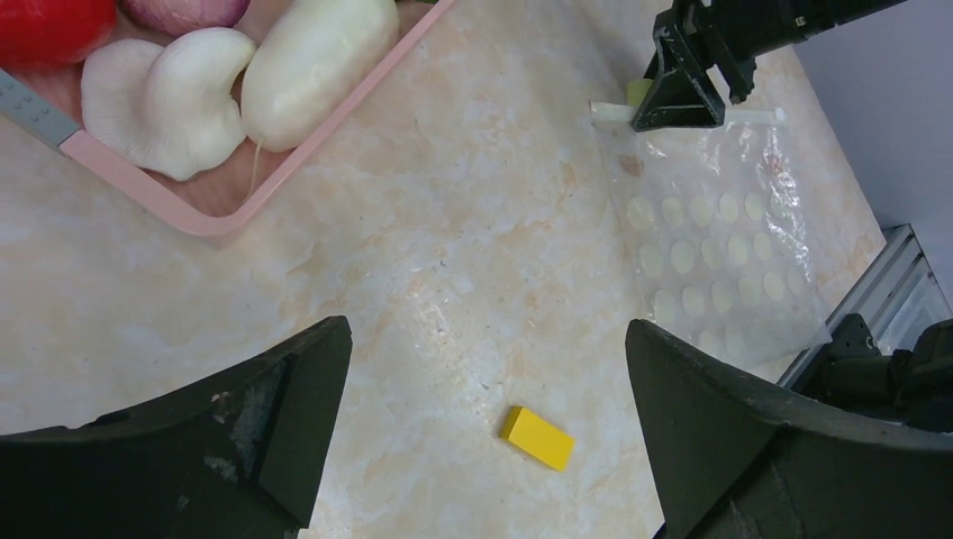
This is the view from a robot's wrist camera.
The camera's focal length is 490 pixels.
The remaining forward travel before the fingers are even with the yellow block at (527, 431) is 4.6 cm.
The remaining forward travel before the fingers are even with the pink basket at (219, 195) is 12.6 cm.
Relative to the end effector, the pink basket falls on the left.
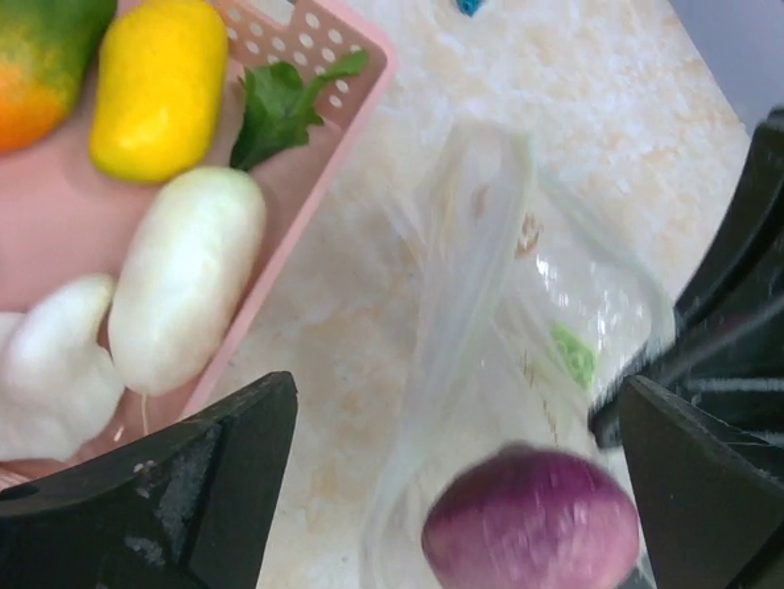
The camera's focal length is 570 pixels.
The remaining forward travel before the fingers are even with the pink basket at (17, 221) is 14.7 cm.
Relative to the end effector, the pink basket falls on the left.
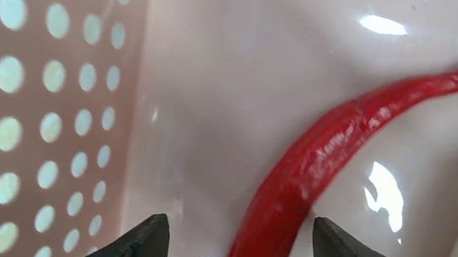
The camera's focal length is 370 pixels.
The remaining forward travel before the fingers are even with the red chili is 1.3 cm.
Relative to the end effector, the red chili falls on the right.
